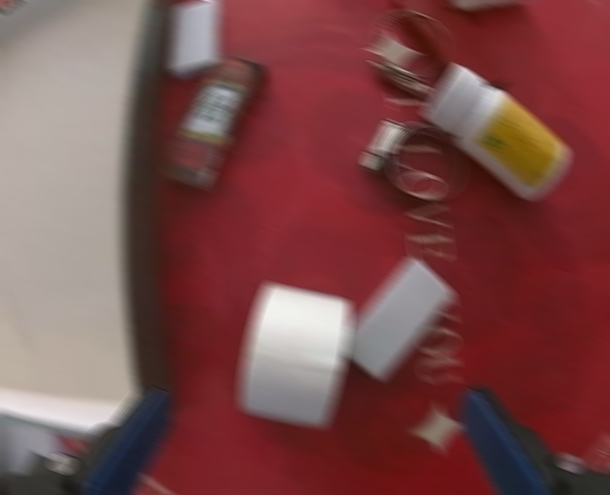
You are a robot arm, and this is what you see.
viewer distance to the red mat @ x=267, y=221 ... 0.160 m.
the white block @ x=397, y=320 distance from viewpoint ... 0.146 m.
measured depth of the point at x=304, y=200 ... 0.160 m.
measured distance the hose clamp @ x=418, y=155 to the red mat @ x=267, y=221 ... 0.079 m.
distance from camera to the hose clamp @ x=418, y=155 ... 0.158 m.
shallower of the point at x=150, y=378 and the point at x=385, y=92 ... The point at x=150, y=378.
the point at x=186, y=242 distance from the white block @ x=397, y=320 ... 0.105 m.
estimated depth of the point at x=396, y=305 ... 0.147 m.
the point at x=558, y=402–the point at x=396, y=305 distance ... 0.123 m.
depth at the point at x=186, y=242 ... 0.161 m.
